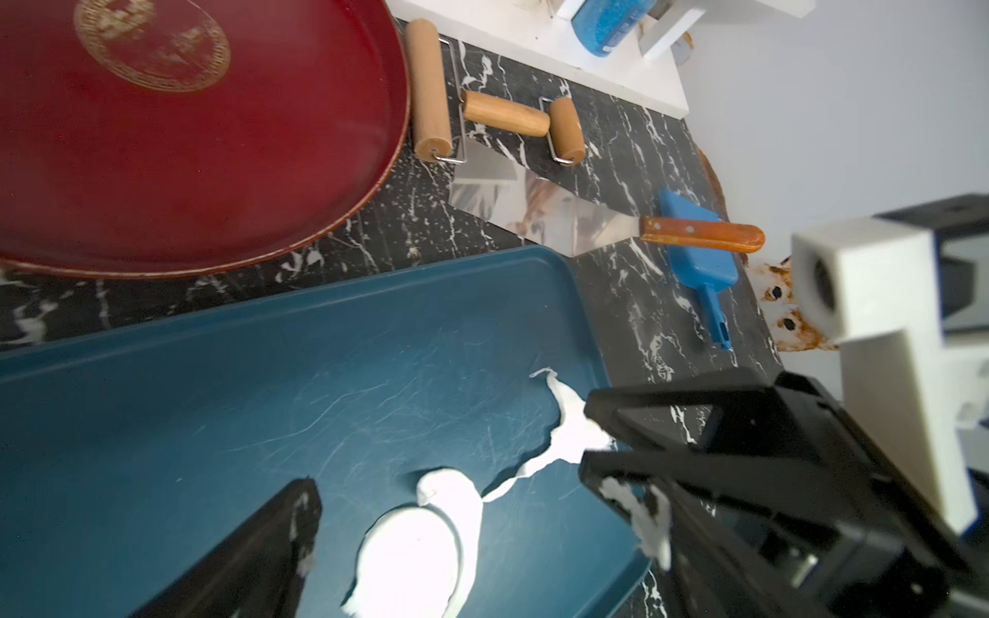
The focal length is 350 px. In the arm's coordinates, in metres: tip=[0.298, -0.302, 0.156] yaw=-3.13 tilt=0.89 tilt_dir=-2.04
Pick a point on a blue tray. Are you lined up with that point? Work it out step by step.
Blue tray: pixel (362, 382)
Going straight down, the gripper lands at: (372, 452)
Offset right in the picture ≈ -0.010 m
Offset up in the picture ≈ 0.038 m
Picture right, in the arm's axes = (cos(yaw), sin(yaw)) = (cos(-3.13), sin(-3.13)) = (-1.000, -0.012)
Picture up, in the arm's axes = (-sin(yaw), cos(yaw)) = (0.012, -1.000)
Move = offset right × picture right + offset up × picture up = -0.010 × (-1.000, -0.012) + 0.038 × (0.012, -1.000) = (0.010, -0.038) m
New position = tip + move = (0.298, -0.302) + (0.010, -0.038) = (0.308, -0.340) m
Distance to move = √(0.010² + (-0.038)²) = 0.039 m
Lined up (within 0.02 m)? 0.039 ≥ 0.02, so no
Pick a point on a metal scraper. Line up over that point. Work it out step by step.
Metal scraper: pixel (496, 189)
Going straight down, the gripper lands at: (372, 452)
Offset right in the picture ≈ 0.091 m
Offset up in the picture ≈ 0.201 m
Picture right, in the arm's axes = (cos(yaw), sin(yaw)) = (cos(-3.13), sin(-3.13)) = (-1.000, -0.012)
Picture up, in the arm's axes = (-sin(yaw), cos(yaw)) = (0.012, -1.000)
Move = offset right × picture right + offset up × picture up = 0.091 × (-1.000, -0.012) + 0.201 × (0.012, -1.000) = (-0.089, -0.202) m
New position = tip + move = (0.298, -0.302) + (-0.089, -0.202) = (0.209, -0.504) m
Distance to move = √((-0.089)² + (-0.202)²) = 0.221 m
Lined up to begin with (within 0.02 m)? 0.221 ≥ 0.02, so no
